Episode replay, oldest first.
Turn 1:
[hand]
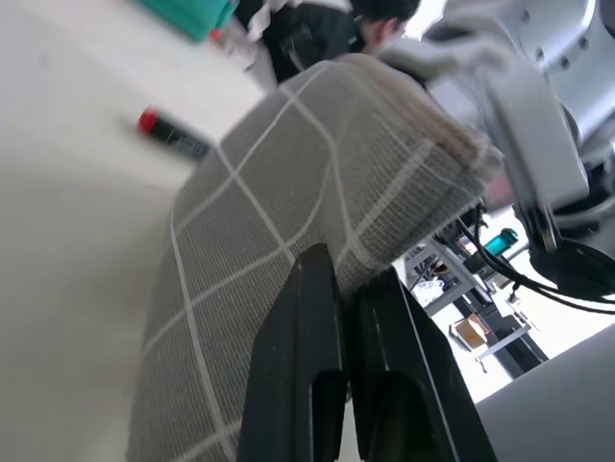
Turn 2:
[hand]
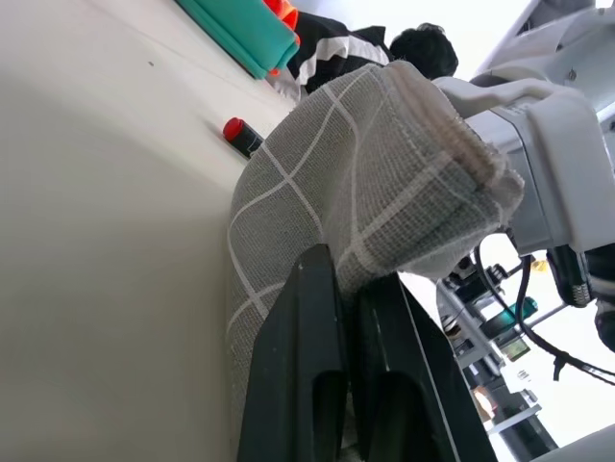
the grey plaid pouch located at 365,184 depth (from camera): 0.069 m
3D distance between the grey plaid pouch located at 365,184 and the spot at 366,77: 0.049 m
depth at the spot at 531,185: 0.101 m
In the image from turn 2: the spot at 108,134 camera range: 0.151 m
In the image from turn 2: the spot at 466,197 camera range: 0.060 m
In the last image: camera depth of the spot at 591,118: 0.095 m
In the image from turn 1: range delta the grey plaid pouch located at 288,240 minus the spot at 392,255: 0.044 m
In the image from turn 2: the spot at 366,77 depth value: 0.104 m
